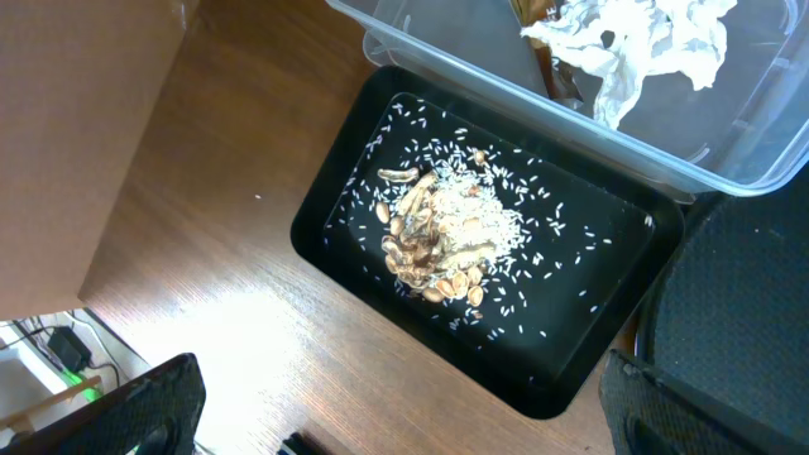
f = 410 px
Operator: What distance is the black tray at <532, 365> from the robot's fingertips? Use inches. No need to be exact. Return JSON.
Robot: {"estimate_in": 11}
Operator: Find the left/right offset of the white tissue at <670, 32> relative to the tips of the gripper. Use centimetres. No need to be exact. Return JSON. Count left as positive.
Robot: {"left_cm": -18}
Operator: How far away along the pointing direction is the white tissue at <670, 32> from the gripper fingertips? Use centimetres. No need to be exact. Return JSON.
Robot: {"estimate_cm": 24}
